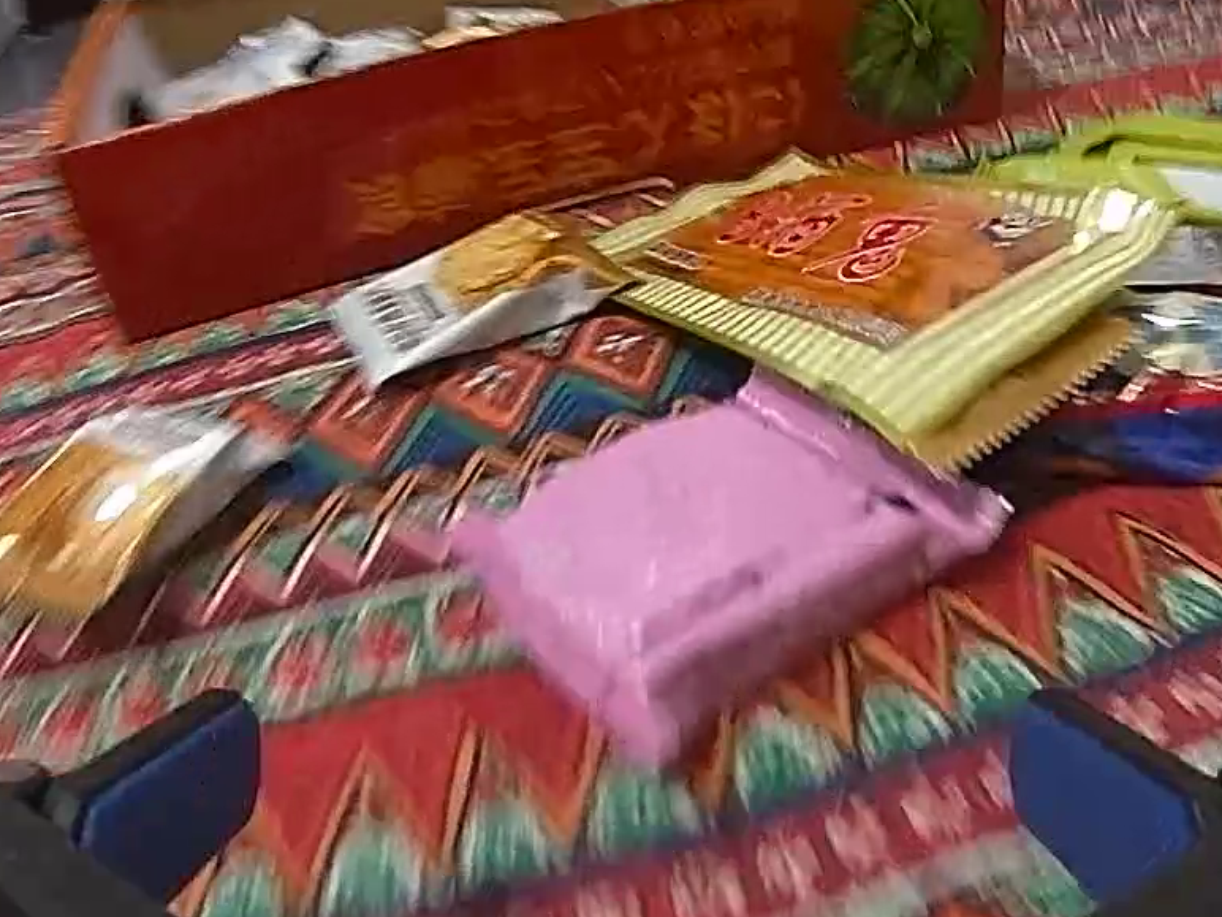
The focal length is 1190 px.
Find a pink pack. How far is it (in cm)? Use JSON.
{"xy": [728, 553], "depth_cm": 21.9}
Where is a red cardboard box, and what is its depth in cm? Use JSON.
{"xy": [523, 149], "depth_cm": 37.0}
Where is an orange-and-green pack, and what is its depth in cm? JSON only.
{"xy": [887, 292], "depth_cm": 26.6}
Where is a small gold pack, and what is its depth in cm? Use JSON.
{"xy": [111, 498], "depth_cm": 26.7}
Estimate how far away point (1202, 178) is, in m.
0.33
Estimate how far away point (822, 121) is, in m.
0.40
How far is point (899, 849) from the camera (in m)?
0.19
